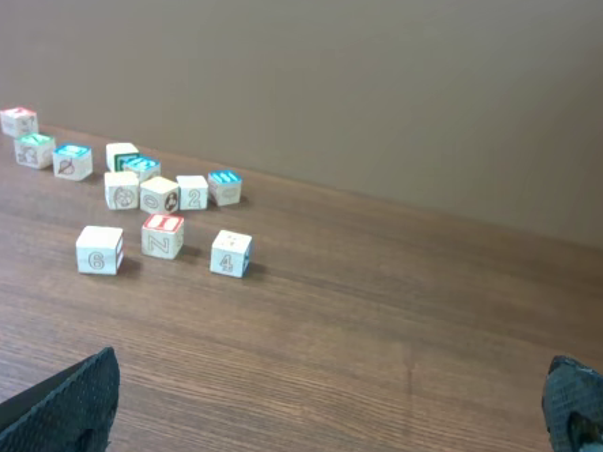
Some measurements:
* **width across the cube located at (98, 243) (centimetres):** 3.5
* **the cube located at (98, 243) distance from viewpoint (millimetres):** 363
